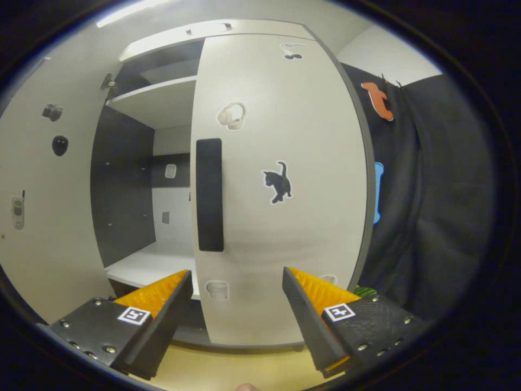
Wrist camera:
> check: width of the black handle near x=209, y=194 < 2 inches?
Yes
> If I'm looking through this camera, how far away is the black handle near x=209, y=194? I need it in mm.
Close to 187 millimetres.
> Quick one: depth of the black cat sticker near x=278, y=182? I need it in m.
That's 0.211 metres.
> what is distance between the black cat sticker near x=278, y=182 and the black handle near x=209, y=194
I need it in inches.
That's roughly 3.4 inches.
